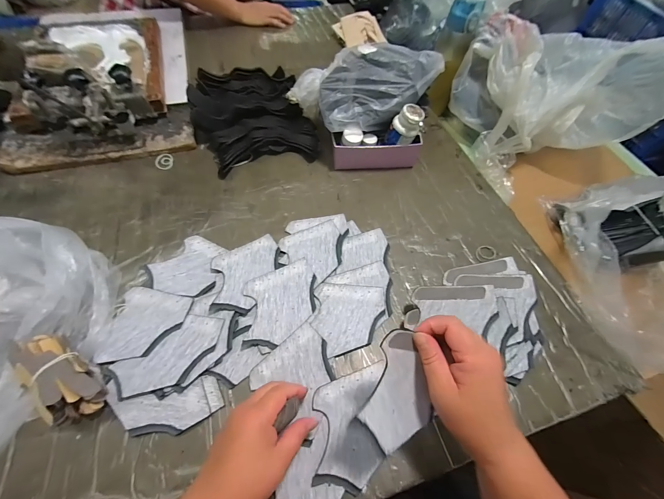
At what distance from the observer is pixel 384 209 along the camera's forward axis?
534 mm

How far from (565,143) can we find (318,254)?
1.818 feet

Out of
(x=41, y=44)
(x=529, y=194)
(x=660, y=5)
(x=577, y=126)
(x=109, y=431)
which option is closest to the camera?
(x=109, y=431)

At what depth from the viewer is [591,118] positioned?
1.874 ft

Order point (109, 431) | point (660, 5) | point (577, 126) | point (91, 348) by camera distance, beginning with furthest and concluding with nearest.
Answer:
point (660, 5) → point (577, 126) → point (91, 348) → point (109, 431)

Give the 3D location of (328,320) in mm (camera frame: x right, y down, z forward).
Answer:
(-5, 102, 415)

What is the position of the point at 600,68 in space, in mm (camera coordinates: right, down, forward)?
(466, -314, 499)

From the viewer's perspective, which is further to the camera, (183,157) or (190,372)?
(183,157)

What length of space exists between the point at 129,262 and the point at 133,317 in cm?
9.8

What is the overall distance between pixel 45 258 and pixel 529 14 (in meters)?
1.986

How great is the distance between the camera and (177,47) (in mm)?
735

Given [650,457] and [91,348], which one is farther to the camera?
[650,457]

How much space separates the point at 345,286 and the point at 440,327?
0.633 feet

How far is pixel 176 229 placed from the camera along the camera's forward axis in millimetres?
494

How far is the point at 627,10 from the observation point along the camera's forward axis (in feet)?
3.581

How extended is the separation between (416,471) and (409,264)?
0.903 ft

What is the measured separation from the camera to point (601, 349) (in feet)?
1.323

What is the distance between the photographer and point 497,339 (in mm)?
366

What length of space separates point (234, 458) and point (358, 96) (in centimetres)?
53.8

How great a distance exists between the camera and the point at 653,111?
50.6 cm

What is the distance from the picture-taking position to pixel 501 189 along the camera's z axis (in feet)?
1.854

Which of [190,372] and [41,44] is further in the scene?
[41,44]

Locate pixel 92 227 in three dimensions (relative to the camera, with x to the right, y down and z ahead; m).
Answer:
(-0.409, -0.038, 0.489)
